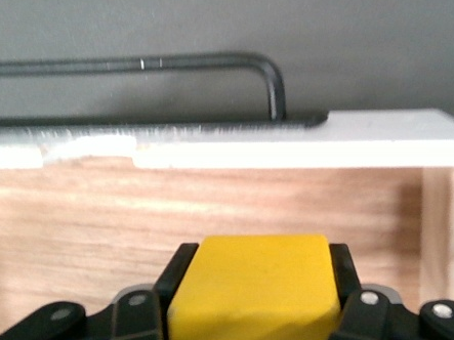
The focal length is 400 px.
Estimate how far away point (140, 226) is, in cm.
23.2
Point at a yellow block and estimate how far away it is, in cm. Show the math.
Position in the image: (254, 307)
Edges: (170, 304), (338, 304)
Span in pixels = 338 - 170 = 168 px
Actual span ≈ 4.6 cm
Depth = focal length × actual span / span in pixels = 400 × 4.6 / 168 = 11.0 cm
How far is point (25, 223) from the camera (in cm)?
23.7
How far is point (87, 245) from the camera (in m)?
0.236
